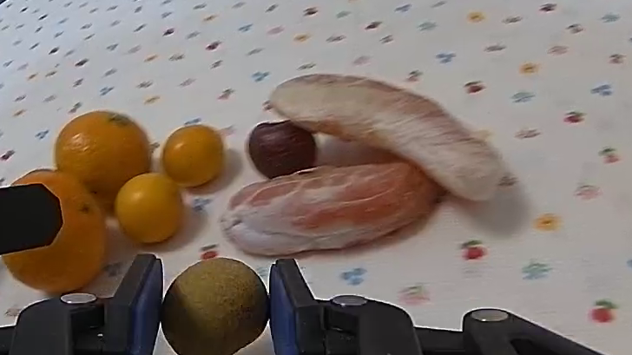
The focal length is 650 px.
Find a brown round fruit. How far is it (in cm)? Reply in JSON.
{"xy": [280, 148], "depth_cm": 23.1}
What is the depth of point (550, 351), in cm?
7.7
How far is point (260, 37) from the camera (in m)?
0.340
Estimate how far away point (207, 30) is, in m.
0.372
